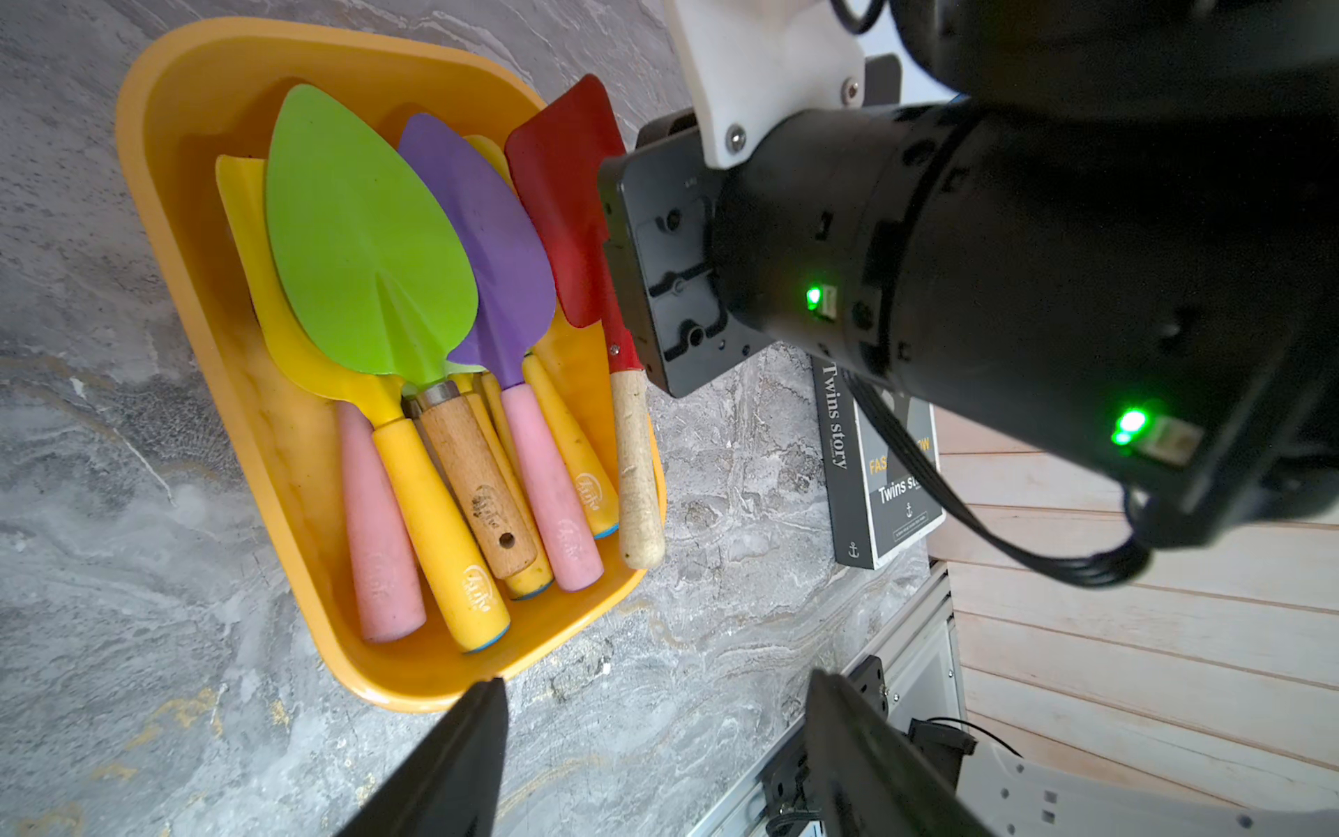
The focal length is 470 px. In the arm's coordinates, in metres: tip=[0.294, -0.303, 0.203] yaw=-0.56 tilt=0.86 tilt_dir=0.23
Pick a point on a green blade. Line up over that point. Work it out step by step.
Green blade: pixel (363, 239)
Where the gripper would land: (453, 578)
Error right in the image ≈ -0.042 m
Error up in the image ≈ 0.124 m
Image right, in the arm's axes = (cos(yaw), sin(yaw)) = (cos(-0.56), sin(-0.56)) = (0.847, -0.531)
Image up, in the arm's axes = (-sin(yaw), cos(yaw)) = (0.531, 0.847)
Move = error right × image right + error up × image up = -0.042 × (0.847, -0.531) + 0.124 × (0.531, 0.847) = (0.030, 0.127) m
New position = tip + move = (0.294, -0.303) + (0.030, 0.127) = (0.324, -0.176) m
Distance to move = √(0.030² + 0.127²) = 0.130 m
Lined up before the move (within 0.02 m)? 0.130 ≥ 0.02, so no
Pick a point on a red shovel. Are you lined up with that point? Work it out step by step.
Red shovel: pixel (562, 182)
Where the gripper would land: (453, 578)
Error right in the image ≈ 0.023 m
Error up in the image ≈ 0.155 m
Image right, in the arm's axes = (cos(yaw), sin(yaw)) = (cos(-0.56), sin(-0.56)) = (0.847, -0.531)
Image up, in the arm's axes = (-sin(yaw), cos(yaw)) = (0.531, 0.847)
Move = error right × image right + error up × image up = 0.023 × (0.847, -0.531) + 0.155 × (0.531, 0.847) = (0.102, 0.119) m
New position = tip + move = (0.294, -0.303) + (0.102, 0.119) = (0.396, -0.184) m
Distance to move = √(0.102² + 0.119²) = 0.157 m
Lined up (within 0.02 m)? 0.157 ≥ 0.02, so no
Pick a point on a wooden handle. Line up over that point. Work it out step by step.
Wooden handle: pixel (637, 464)
Where the gripper would land: (453, 578)
Error right in the image ≈ 0.058 m
Error up in the image ≈ 0.046 m
Image right, in the arm's axes = (cos(yaw), sin(yaw)) = (cos(-0.56), sin(-0.56)) = (0.847, -0.531)
Image up, in the arm's axes = (-sin(yaw), cos(yaw)) = (0.531, 0.847)
Move = error right × image right + error up × image up = 0.058 × (0.847, -0.531) + 0.046 × (0.531, 0.847) = (0.074, 0.008) m
New position = tip + move = (0.294, -0.303) + (0.074, 0.008) = (0.368, -0.295) m
Distance to move = √(0.074² + 0.008²) = 0.074 m
Lined up before the move (within 0.02 m)? 0.074 ≥ 0.02, so no
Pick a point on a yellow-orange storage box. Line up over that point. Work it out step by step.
Yellow-orange storage box: pixel (226, 401)
Where the gripper would land: (453, 578)
Error right in the image ≈ -0.076 m
Error up in the image ≈ 0.063 m
Image right, in the arm's axes = (cos(yaw), sin(yaw)) = (cos(-0.56), sin(-0.56)) = (0.847, -0.531)
Image up, in the arm's axes = (-sin(yaw), cos(yaw)) = (0.531, 0.847)
Move = error right × image right + error up × image up = -0.076 × (0.847, -0.531) + 0.063 × (0.531, 0.847) = (-0.031, 0.094) m
New position = tip + move = (0.294, -0.303) + (-0.031, 0.094) = (0.263, -0.209) m
Distance to move = √((-0.031)² + 0.094²) = 0.099 m
Lined up before the move (within 0.02 m)? 0.099 ≥ 0.02, so no
